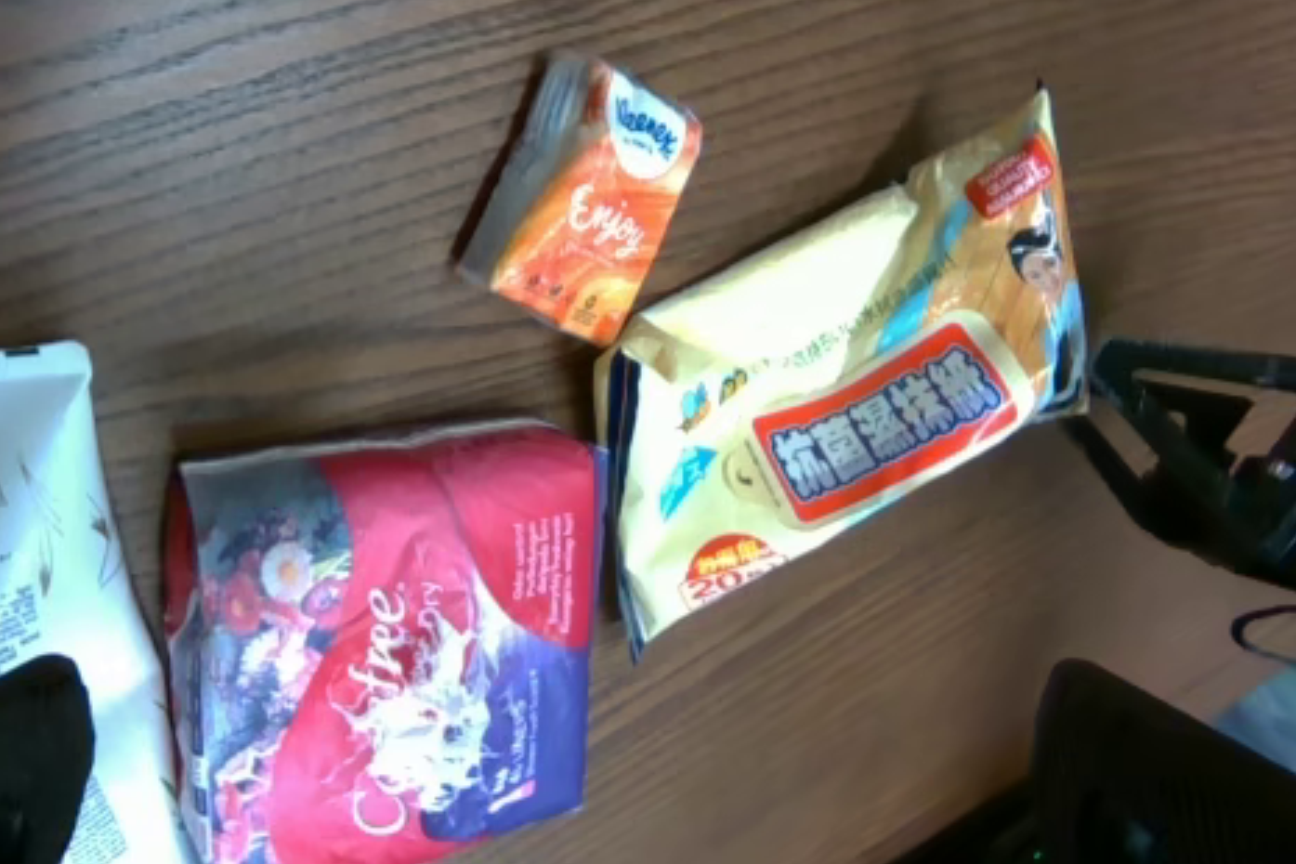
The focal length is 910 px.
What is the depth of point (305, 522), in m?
0.232
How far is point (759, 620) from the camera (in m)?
0.392
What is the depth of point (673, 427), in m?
0.308
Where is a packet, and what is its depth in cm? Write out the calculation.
Location: (837, 369)
Endpoints: (772, 245), (904, 491)
Size in the image = sqrt((904 - 772)**2 + (491 - 245)**2) = 279 px
Actual size ~ 10.1 cm
Depth = focal length * actual size / size in the image = 910 * 10.1 / 279 = 32.9 cm
